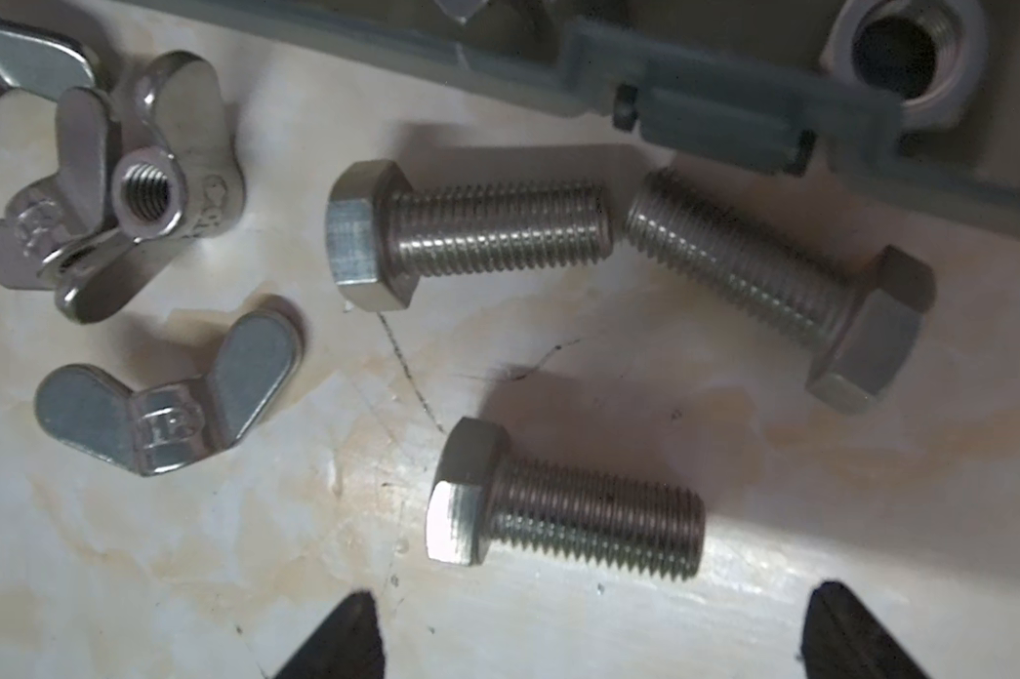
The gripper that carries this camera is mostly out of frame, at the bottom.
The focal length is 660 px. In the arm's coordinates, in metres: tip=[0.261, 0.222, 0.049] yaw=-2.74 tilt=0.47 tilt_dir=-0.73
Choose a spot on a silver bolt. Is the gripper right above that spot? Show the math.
Silver bolt: pixel (590, 514)
Spot straight below the gripper: (635, 550)
Gap right in the picture ≈ -0.008 m
Gap up in the picture ≈ 0.006 m
Picture right, in the arm's axes = (cos(yaw), sin(yaw)) = (cos(-2.74), sin(-2.74)) = (-0.920, -0.391)
Picture up, in the arm's axes = (-sin(yaw), cos(yaw)) = (0.391, -0.920)
Move = gap right · picture right + gap up · picture up = -0.008 · (-0.920, -0.391) + 0.006 · (0.391, -0.920) = (0.010, -0.002) m
New position = tip + move = (0.261, 0.222) + (0.010, -0.002) = (0.271, 0.220) m
Length of the move = √(0.010² + (-0.002)²) = 0.010 m
Lined up (within 0.02 m)? 0.010 < 0.02, so yes
